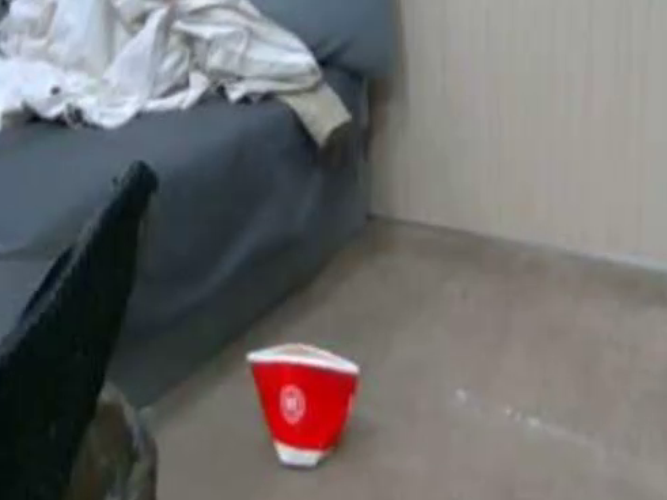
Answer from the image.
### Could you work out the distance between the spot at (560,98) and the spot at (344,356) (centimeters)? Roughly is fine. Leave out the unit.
52

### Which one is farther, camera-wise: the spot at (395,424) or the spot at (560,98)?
spot at (560,98)

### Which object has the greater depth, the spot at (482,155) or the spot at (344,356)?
spot at (482,155)

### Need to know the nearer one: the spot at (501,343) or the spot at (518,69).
spot at (501,343)

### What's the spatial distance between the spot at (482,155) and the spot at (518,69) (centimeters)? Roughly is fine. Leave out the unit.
15

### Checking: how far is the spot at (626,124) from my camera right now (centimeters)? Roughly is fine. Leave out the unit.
111

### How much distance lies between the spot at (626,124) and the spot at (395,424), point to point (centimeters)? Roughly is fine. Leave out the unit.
58

